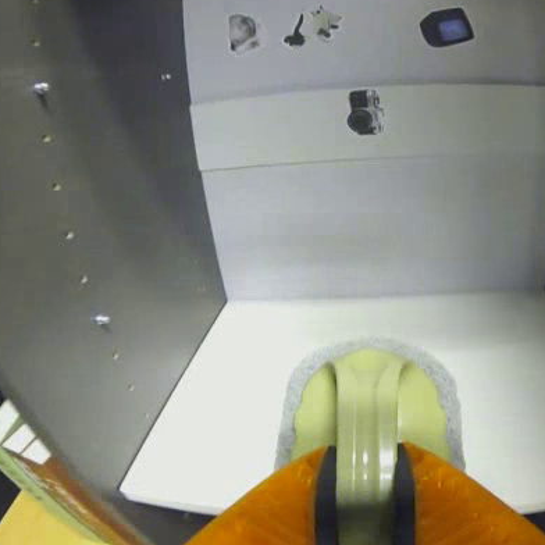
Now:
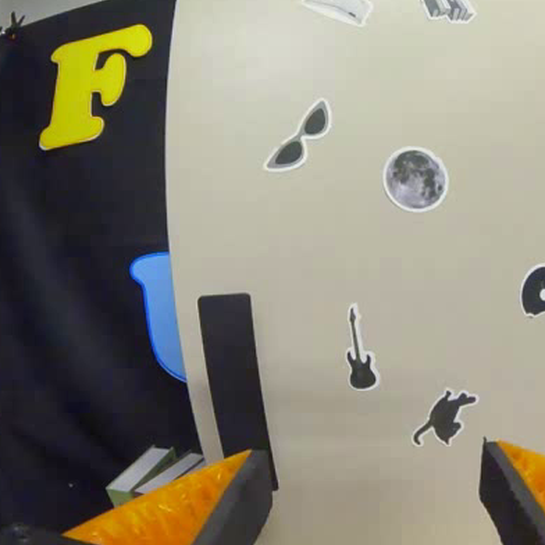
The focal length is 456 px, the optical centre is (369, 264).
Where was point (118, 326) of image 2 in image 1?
out of view
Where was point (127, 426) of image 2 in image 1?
hidden
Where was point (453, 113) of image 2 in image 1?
out of view
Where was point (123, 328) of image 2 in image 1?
out of view
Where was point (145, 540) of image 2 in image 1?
on the gripper
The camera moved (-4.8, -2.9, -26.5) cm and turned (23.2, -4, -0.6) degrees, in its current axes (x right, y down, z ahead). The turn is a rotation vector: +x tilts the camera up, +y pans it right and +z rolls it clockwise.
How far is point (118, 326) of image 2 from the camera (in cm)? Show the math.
Match in image 1: out of view, so can't triangulate
Depth ≈ 80.5 cm
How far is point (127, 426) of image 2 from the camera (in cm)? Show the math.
Match in image 1: hidden, so can't triangulate
Depth ≈ 80.7 cm
